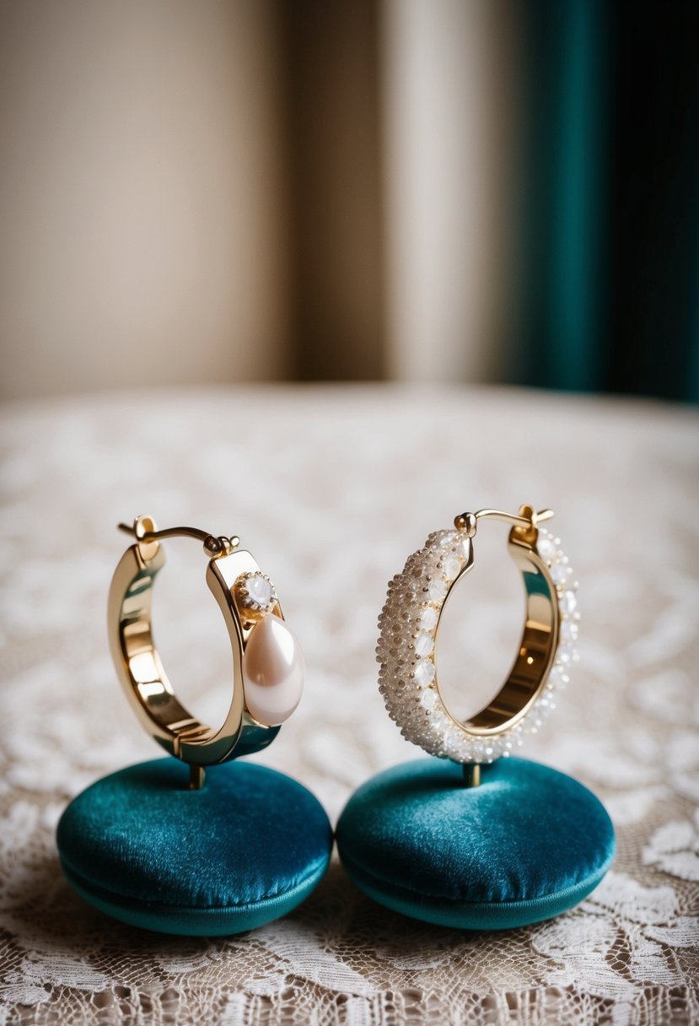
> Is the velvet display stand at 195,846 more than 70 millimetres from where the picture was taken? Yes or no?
Yes.
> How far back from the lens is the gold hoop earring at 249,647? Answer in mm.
Its depth is about 162 millimetres.
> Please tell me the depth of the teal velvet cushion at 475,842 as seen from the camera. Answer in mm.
164 millimetres, roughly.
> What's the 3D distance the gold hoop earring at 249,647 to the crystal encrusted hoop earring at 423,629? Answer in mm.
They're about 20 millimetres apart.
